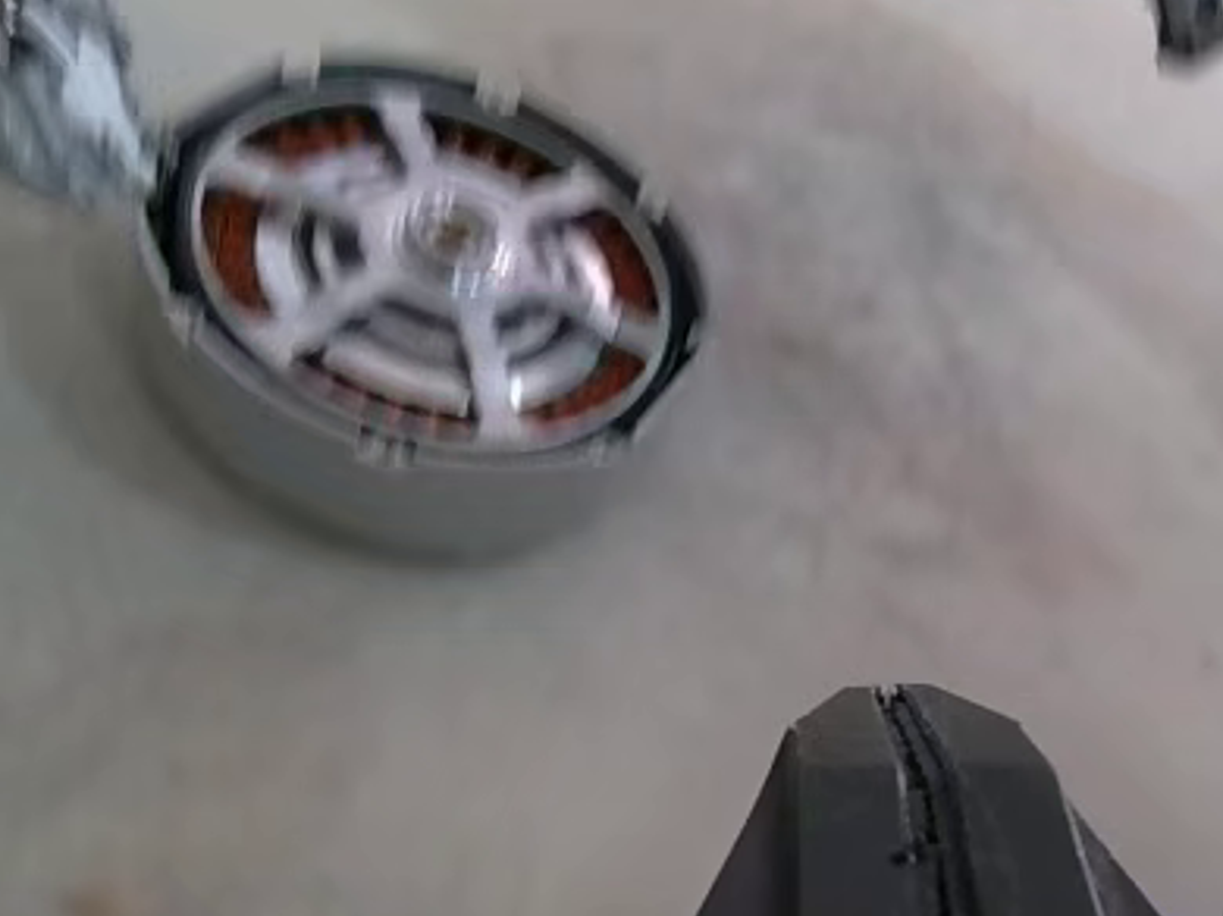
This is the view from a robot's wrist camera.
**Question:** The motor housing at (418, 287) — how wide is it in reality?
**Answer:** ~85 mm.

